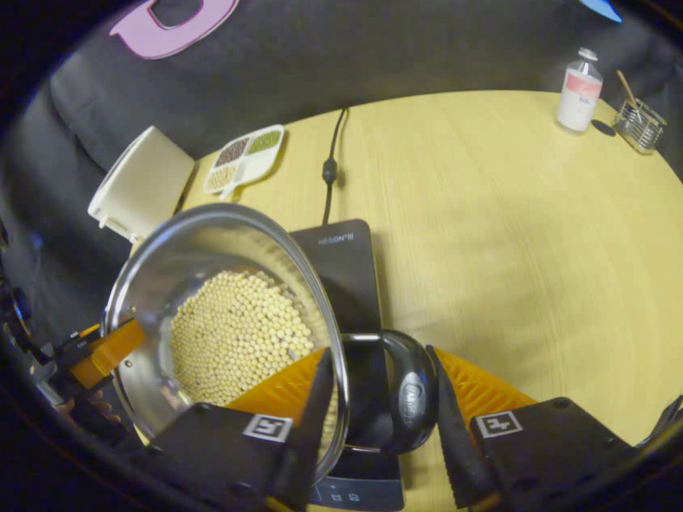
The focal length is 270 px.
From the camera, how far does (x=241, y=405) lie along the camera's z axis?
0.281ft

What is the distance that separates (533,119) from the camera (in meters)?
0.293

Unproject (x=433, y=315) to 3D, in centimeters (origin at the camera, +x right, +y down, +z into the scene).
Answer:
(8.6, 6.5, 22.9)

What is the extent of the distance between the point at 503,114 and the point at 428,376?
1.515 feet

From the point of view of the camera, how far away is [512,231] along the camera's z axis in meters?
0.237

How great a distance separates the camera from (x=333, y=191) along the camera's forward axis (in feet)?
1.109

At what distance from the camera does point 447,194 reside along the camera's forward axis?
11.12 inches

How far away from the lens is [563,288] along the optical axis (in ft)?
0.624

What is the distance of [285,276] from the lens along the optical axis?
202 mm

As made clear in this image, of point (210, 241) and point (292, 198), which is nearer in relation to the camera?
point (210, 241)

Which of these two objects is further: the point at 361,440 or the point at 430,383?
the point at 361,440

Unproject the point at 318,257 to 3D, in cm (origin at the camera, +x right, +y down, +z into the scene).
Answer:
(-2.1, 0.2, 22.7)

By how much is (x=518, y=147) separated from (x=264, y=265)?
0.373 metres

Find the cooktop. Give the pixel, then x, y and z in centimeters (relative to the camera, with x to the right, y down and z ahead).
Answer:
(343,259), at (0.2, 0.3, 21.9)

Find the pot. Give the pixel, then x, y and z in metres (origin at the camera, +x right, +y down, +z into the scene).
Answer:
[206,243], at (-0.126, -0.012, 0.218)

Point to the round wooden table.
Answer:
(544, 235)

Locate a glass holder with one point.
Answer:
(637, 126)

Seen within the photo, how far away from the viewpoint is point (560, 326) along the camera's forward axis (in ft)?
0.581

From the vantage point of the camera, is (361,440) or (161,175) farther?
(161,175)

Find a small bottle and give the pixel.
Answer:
(578, 90)

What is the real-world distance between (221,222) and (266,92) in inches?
14.19

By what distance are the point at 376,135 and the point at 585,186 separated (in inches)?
13.00
